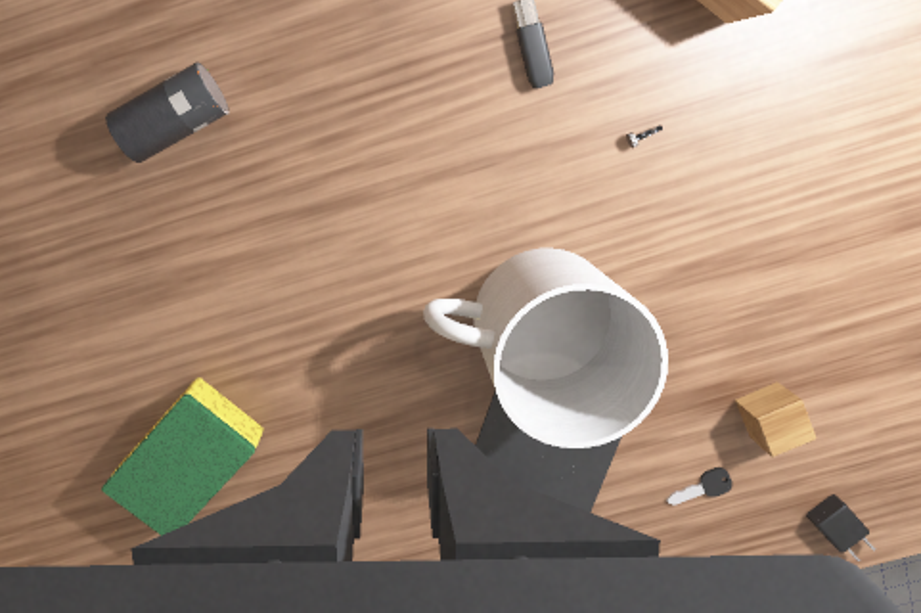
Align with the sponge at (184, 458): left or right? left
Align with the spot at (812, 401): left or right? right
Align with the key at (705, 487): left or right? right
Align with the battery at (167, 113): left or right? left
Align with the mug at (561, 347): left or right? right
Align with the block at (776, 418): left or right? right
